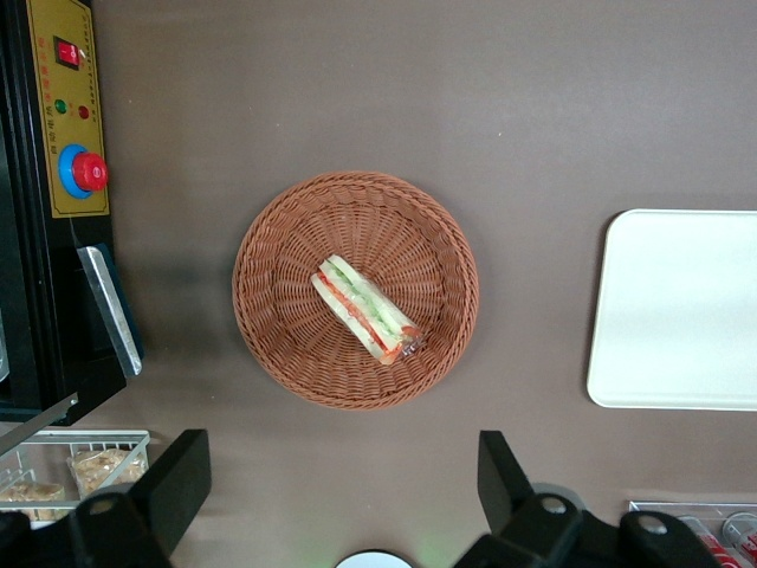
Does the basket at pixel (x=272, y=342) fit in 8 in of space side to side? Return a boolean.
false
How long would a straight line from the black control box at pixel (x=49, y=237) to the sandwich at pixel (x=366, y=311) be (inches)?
13.0 in
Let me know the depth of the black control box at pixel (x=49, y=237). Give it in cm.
45.9 cm
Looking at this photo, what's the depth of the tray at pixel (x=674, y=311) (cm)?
58.8 cm
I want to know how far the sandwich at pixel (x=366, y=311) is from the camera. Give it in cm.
50.8 cm
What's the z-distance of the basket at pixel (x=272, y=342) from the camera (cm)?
58.6 cm
